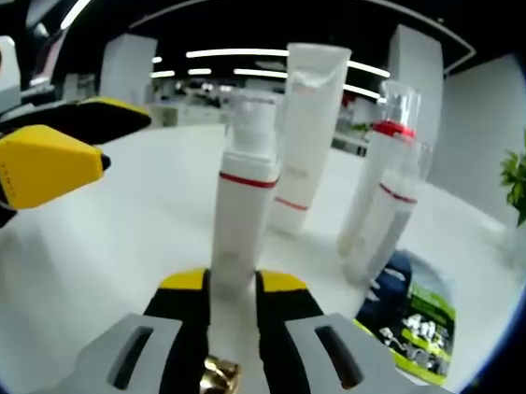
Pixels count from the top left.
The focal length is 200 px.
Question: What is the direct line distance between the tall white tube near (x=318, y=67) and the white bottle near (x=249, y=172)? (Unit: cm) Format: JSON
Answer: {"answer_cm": 13}

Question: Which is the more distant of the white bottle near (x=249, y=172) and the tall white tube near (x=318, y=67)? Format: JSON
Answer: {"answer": "tall white tube"}

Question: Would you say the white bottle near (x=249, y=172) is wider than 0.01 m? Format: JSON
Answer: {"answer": true}

